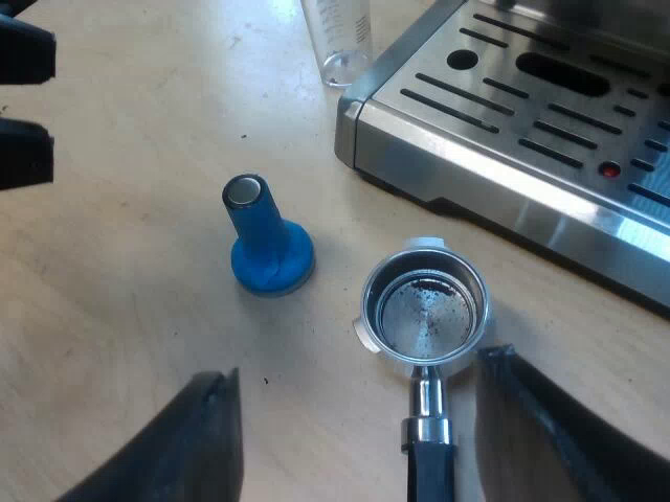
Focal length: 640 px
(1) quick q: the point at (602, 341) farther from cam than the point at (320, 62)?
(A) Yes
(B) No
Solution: B
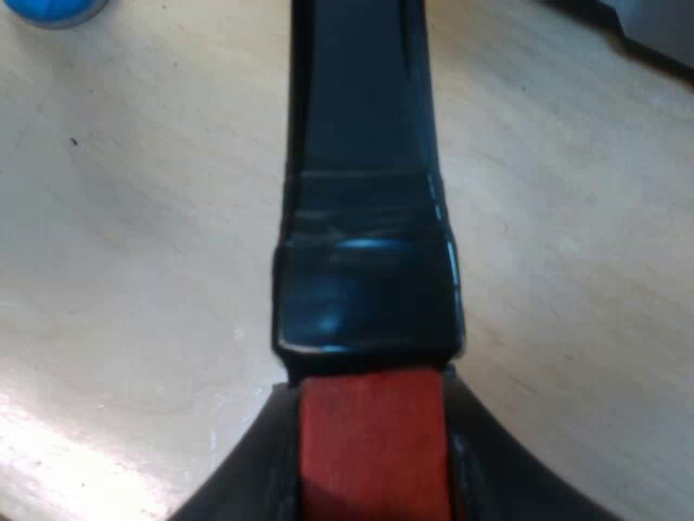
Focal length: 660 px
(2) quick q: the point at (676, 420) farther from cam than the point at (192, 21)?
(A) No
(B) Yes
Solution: A
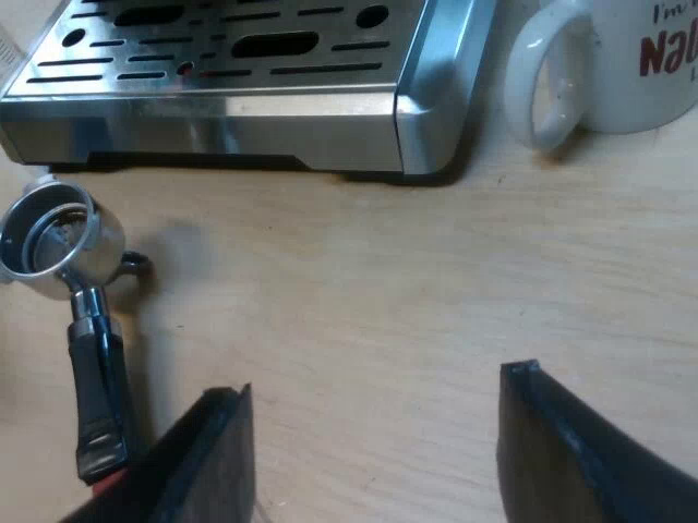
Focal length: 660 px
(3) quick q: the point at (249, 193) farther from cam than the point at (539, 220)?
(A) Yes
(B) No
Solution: A
